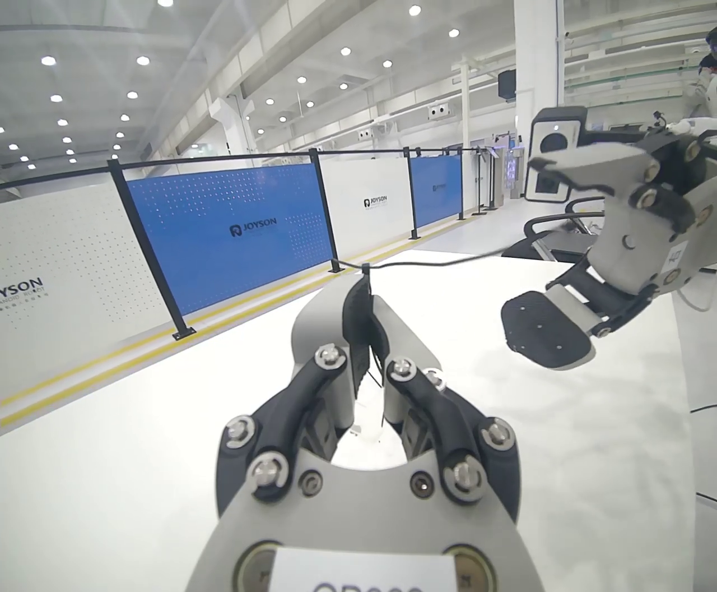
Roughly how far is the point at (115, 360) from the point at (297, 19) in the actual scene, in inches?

~285.2 inches

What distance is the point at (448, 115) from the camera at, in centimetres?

647.4 centimetres, roughly.

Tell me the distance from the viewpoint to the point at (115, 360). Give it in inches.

59.5 inches from the camera.

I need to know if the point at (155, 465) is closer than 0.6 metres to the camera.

Yes.

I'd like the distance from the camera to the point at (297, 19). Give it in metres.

I'd estimate 5.231 metres.

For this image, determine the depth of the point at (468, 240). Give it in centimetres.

The depth is 294.7 centimetres.

